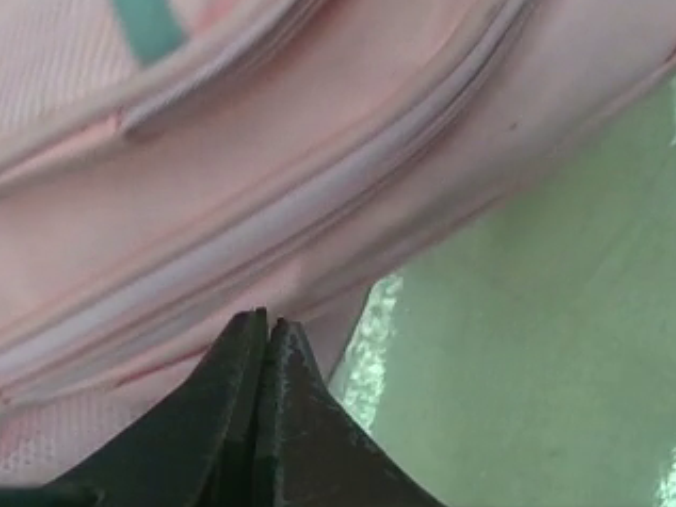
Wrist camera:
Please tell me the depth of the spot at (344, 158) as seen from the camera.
Roughly 149 millimeters from the viewpoint.

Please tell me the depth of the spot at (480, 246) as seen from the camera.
Roughly 280 millimeters from the viewpoint.

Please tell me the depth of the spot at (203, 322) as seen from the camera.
Roughly 157 millimeters from the viewpoint.

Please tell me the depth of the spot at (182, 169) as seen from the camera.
Roughly 147 millimeters from the viewpoint.

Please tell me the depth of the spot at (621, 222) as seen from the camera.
Roughly 268 millimeters from the viewpoint.

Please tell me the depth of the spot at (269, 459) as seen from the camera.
Roughly 87 millimeters from the viewpoint.

